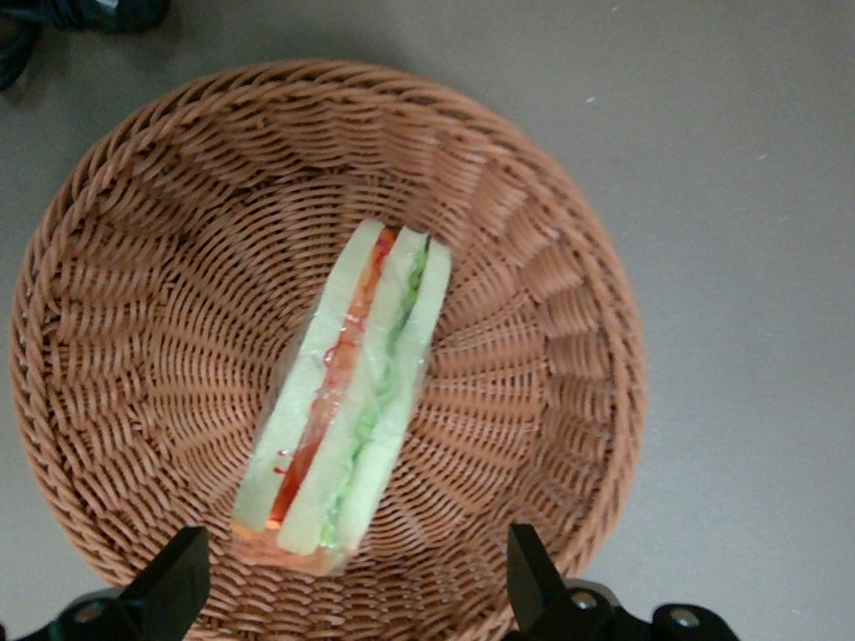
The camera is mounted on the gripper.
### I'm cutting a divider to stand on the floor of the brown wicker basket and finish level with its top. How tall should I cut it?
4.7 cm

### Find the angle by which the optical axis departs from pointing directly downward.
10 deg

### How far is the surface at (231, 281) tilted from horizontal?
5 deg

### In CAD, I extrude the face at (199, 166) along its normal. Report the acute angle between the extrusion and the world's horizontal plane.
25 deg

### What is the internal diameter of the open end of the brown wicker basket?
26.1 cm

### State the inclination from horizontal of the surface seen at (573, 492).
59 deg

